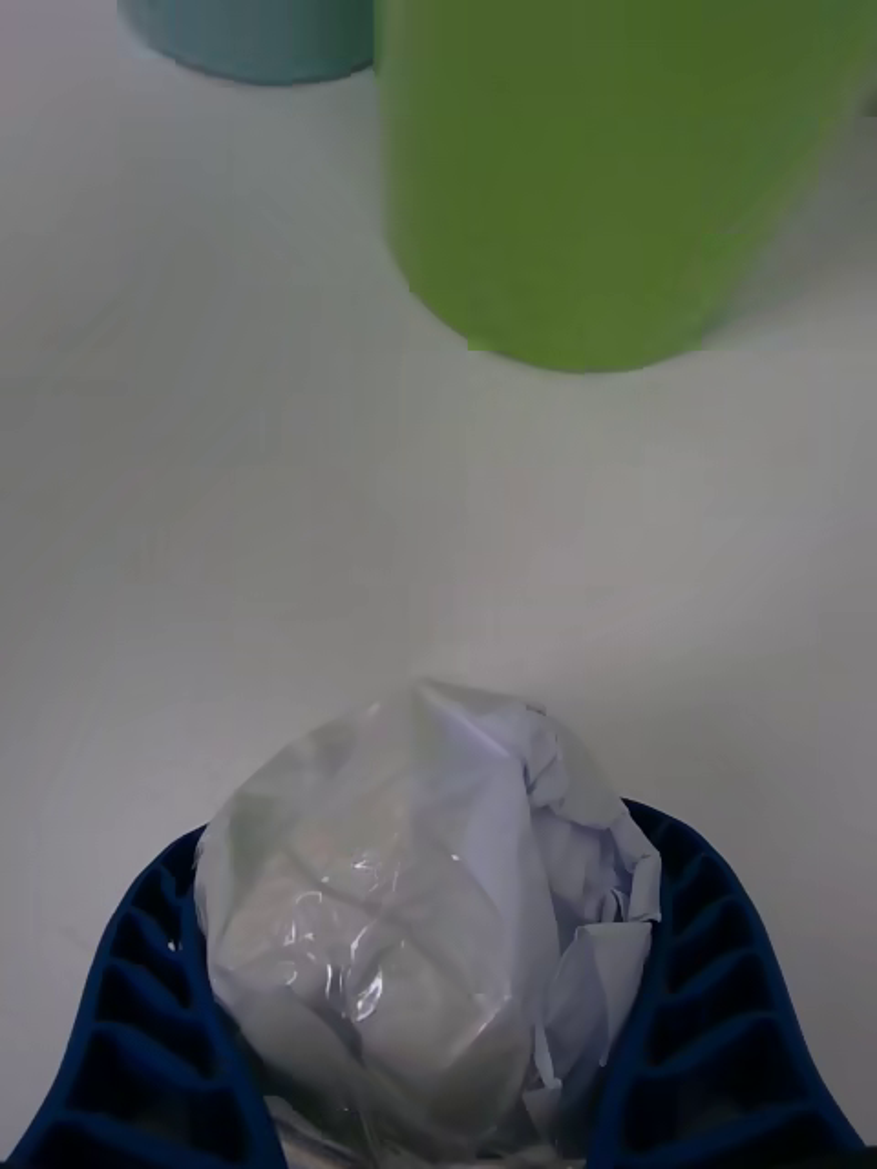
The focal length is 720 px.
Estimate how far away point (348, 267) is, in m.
0.28
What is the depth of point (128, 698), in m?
0.22
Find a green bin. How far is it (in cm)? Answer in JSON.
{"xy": [603, 176], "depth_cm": 18.6}
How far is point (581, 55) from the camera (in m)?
0.16
